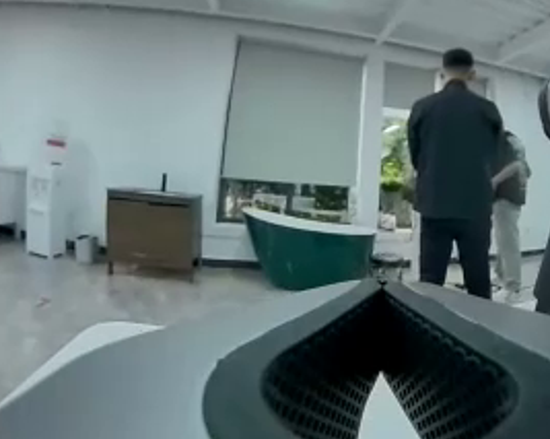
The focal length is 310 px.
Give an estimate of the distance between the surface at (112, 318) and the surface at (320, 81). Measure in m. Approx. 2.96 m
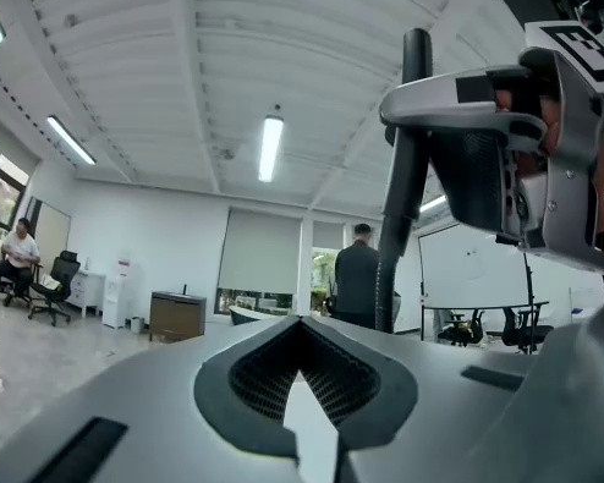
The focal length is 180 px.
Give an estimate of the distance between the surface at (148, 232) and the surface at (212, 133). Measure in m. Approx. 2.26 m
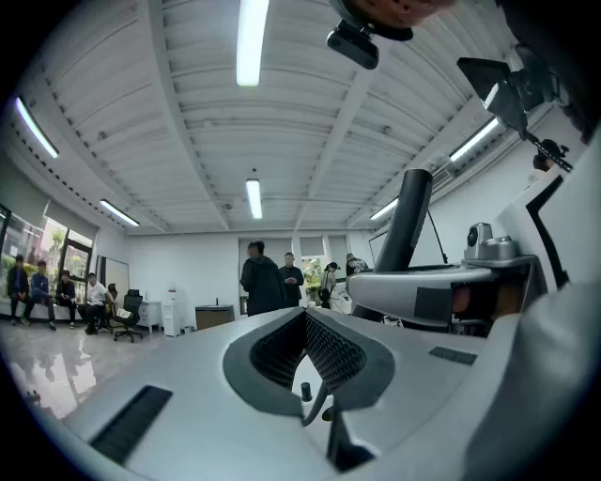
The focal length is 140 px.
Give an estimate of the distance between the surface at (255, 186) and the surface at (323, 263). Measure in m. Approx. 2.98 m
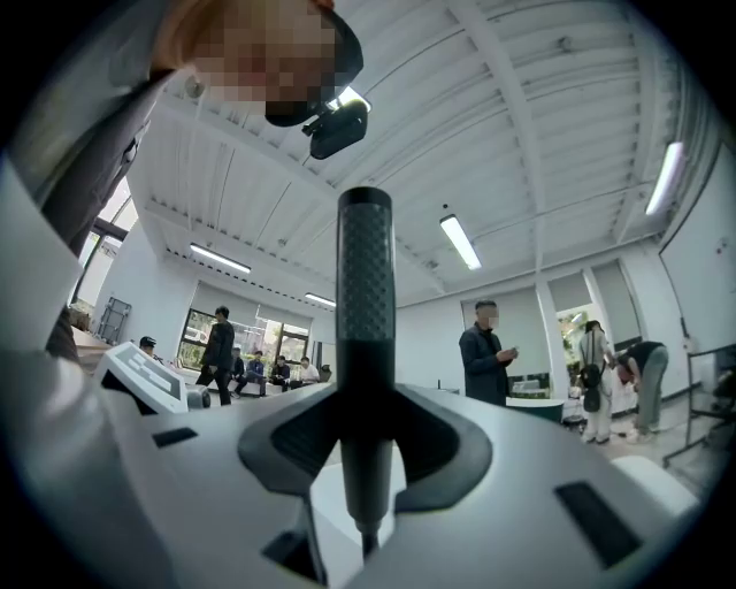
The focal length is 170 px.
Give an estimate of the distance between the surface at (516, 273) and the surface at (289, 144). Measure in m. Approx. 3.81 m
